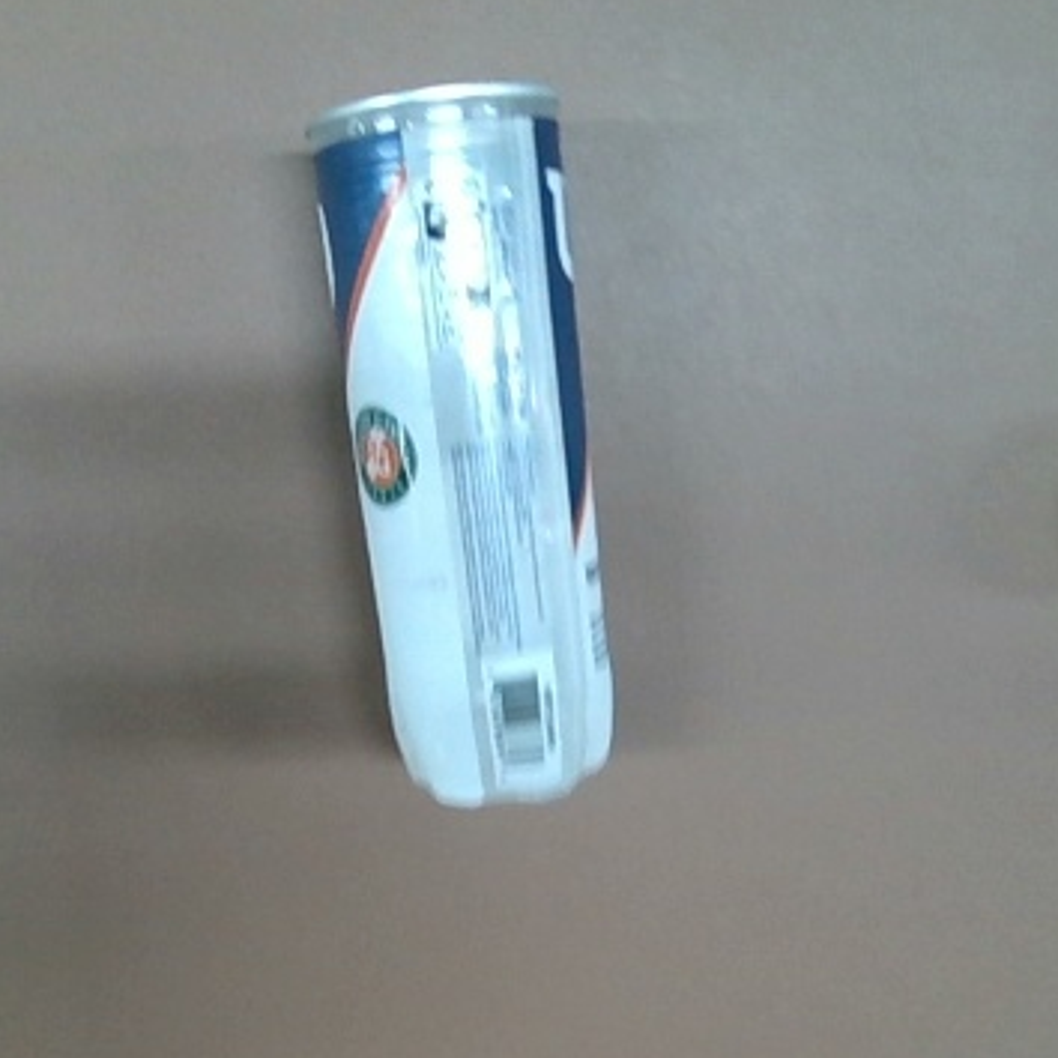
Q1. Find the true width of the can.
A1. Just about 68 mm.

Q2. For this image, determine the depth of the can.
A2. 308 mm.

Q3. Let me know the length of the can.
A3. I'd put the can at 203 mm.

